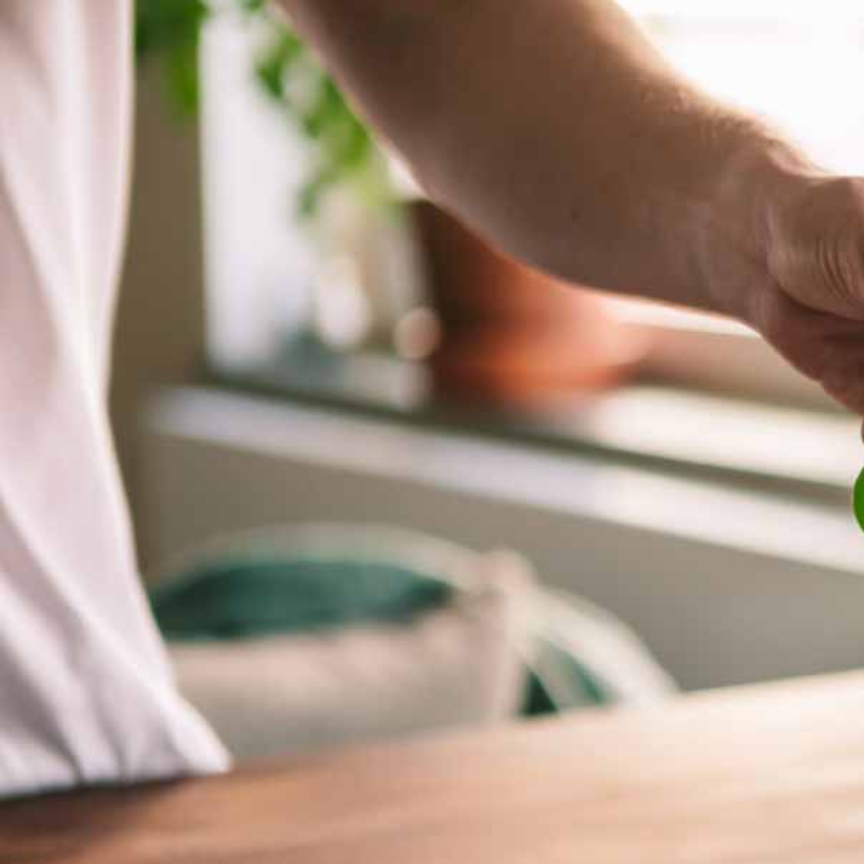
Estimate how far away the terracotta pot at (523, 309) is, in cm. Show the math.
Opposite edges: (408, 212), (641, 339)
True span ≈ 24.0 cm
Span in pixels = √((641 − 408)² + (339 − 212)²) = 265 px
Focal length ≈ 4710 px
Depth = focal length × true span ÷ span in pixels = 4710 × 24.0 ÷ 265 = 426.6 cm
